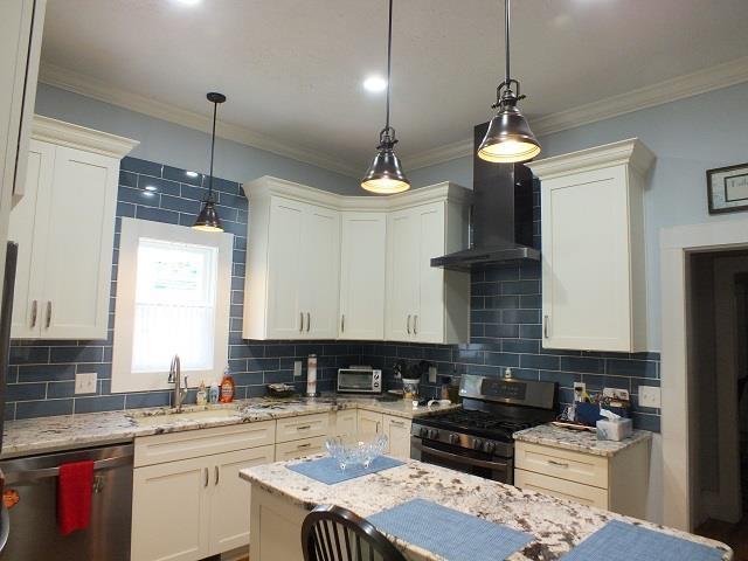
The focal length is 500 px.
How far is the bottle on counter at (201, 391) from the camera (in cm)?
345.5
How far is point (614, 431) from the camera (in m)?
2.740
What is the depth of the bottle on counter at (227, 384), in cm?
358.6
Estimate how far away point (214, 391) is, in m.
3.512
